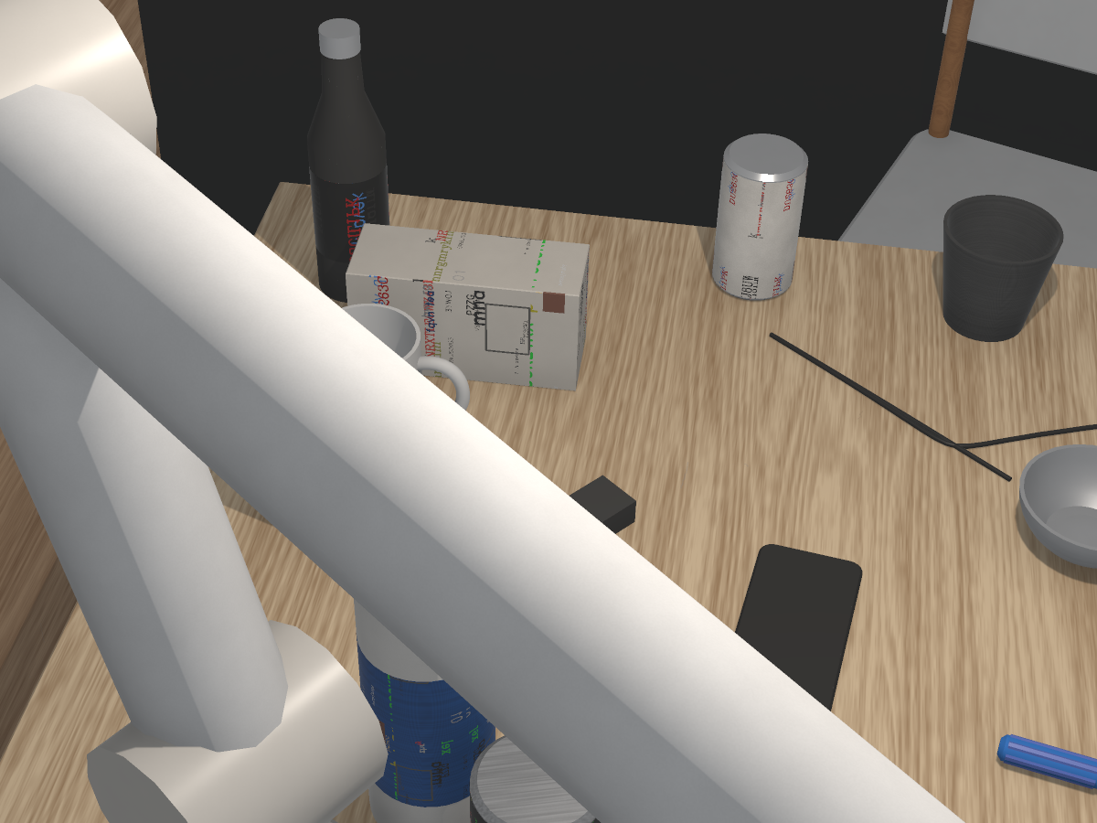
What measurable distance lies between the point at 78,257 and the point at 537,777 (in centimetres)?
41.6

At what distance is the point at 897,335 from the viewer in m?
1.415

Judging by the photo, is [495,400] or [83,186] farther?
[495,400]

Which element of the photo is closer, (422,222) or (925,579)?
(925,579)

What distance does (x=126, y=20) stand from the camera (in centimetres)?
145.8

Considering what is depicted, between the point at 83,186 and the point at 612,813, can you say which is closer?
the point at 612,813

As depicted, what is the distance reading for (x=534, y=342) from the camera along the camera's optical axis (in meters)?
1.329

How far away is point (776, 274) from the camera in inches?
56.19

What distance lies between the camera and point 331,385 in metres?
0.625

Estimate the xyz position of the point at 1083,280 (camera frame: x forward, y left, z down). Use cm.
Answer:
(147.4, -44.4, -10.9)

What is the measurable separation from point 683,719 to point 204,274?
240 mm

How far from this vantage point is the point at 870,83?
11.217 ft

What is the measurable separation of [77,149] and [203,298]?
89 millimetres

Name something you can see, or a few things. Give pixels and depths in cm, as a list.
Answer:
- bottle (344,157): 134.1 cm
- can (759,216): 138.6 cm

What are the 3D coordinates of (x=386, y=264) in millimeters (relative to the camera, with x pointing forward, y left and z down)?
(1319, 120, -109)

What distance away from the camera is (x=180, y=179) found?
692 mm

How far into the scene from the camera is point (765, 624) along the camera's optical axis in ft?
3.838

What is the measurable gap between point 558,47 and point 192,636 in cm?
281.3
